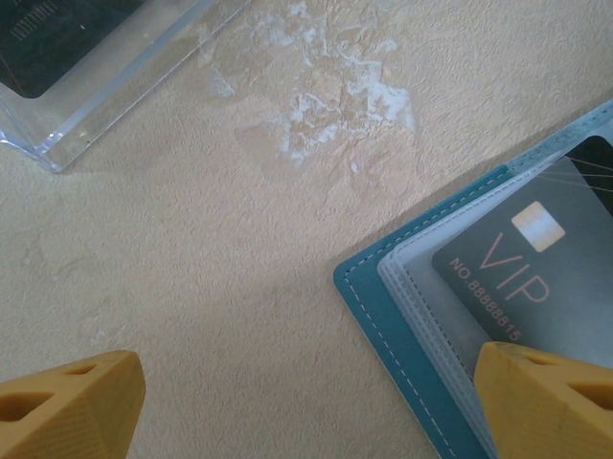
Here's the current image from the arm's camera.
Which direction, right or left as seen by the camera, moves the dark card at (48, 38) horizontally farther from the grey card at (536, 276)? left
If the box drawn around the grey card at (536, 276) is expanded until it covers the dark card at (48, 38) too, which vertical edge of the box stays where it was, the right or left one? right
